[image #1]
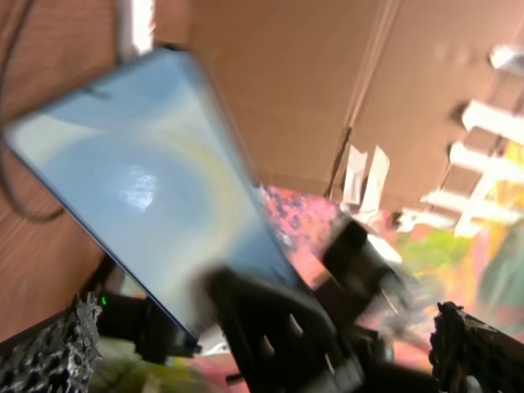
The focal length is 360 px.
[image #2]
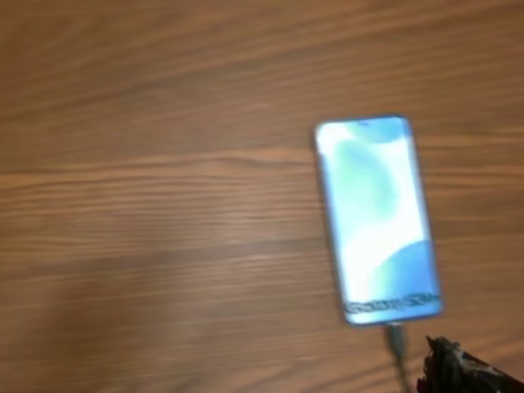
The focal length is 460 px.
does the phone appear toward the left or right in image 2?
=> right
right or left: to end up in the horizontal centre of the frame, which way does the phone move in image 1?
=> right
